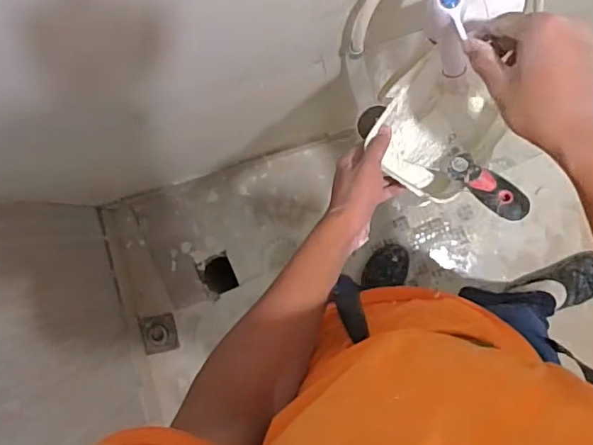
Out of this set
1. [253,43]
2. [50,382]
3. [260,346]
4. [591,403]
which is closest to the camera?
[591,403]

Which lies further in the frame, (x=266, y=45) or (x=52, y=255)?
(x=52, y=255)

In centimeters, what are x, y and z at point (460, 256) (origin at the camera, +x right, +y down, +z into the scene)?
(43.5, 8.9, 140.0)

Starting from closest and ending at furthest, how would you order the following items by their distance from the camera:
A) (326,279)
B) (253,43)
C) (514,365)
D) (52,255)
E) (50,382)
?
(514,365)
(326,279)
(253,43)
(50,382)
(52,255)

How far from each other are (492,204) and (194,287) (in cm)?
108.1

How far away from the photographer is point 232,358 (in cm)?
48.0

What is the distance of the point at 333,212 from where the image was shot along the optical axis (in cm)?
55.2

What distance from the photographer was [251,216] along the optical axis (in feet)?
4.750

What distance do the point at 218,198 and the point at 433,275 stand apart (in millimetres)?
616

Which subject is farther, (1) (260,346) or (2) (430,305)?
(2) (430,305)

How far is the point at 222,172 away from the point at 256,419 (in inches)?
40.78

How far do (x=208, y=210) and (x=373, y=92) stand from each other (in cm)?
72.7

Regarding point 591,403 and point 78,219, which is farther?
point 78,219

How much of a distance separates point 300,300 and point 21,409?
0.690 m

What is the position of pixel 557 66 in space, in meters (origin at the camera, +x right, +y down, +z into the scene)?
(0.194, -0.116, 0.391)

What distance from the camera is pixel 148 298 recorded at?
1.475 m

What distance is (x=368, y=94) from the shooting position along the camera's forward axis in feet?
2.799

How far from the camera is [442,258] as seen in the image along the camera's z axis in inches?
55.11

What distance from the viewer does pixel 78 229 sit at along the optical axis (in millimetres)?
1357

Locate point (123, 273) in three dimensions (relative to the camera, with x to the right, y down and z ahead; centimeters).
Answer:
(-47.2, 14.0, 143.9)

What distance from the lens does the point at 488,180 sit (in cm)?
52.8

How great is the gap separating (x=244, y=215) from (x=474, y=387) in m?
1.136

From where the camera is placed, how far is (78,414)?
1.130 meters
